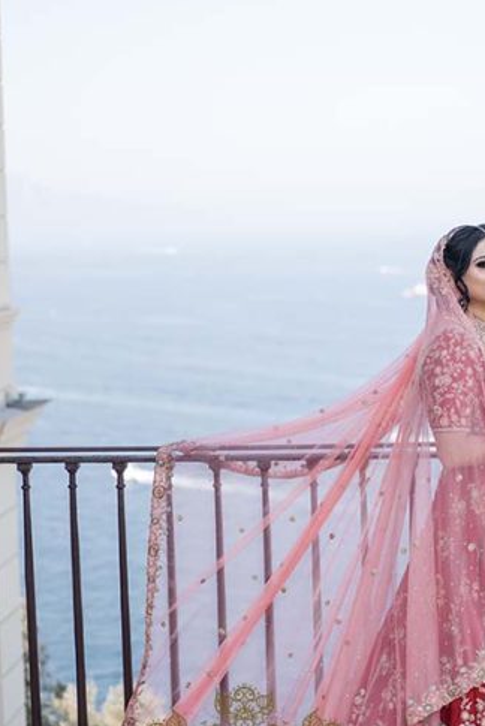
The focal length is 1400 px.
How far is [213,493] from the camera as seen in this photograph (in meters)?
3.60

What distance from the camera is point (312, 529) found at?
3.51 metres

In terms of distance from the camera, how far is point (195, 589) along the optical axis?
3630 millimetres

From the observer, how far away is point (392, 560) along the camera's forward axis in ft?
11.2

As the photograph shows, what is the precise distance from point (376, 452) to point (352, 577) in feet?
1.02

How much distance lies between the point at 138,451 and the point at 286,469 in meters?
0.40

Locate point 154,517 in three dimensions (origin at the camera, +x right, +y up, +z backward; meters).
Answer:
(-0.23, -0.40, -3.69)

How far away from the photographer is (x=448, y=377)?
10.8 ft

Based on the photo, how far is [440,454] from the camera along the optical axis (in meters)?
3.34

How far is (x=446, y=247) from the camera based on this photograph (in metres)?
3.44

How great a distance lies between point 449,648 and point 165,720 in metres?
0.78

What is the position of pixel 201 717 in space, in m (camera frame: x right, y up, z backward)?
(-0.10, -0.90, -3.61)

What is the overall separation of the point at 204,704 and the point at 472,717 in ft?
2.34

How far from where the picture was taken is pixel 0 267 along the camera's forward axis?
892cm

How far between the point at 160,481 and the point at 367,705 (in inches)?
30.7

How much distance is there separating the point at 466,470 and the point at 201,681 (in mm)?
880

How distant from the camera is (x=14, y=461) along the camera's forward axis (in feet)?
13.1

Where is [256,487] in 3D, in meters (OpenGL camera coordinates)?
(0.04, -0.32, -3.68)
